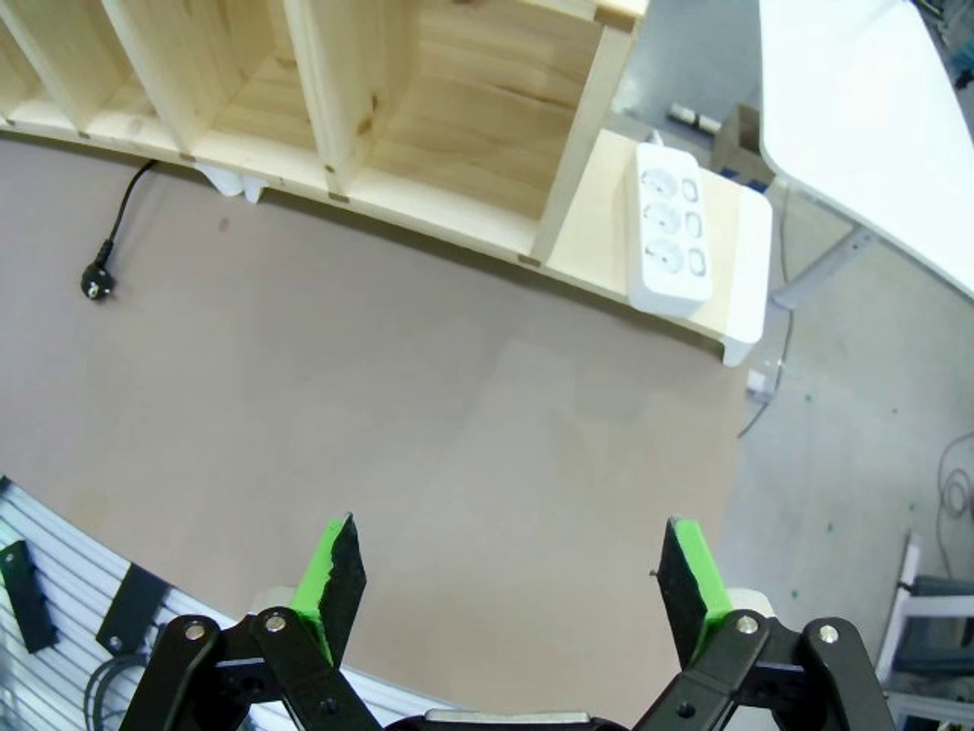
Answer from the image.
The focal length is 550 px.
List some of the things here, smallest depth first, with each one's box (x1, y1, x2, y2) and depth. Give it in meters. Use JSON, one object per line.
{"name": "wooden shelf", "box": [0, 0, 177, 155], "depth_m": 0.456}
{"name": "white power strip", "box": [622, 143, 712, 317], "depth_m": 0.471}
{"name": "wooden shelf", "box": [105, 0, 327, 195], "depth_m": 0.480}
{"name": "black power plug", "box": [81, 160, 155, 302], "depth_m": 0.480}
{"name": "wooden shelf", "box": [294, 0, 603, 257], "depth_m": 0.524}
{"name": "white table", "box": [759, 0, 974, 309], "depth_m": 0.756}
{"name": "cardboard box", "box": [711, 105, 775, 192], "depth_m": 1.576}

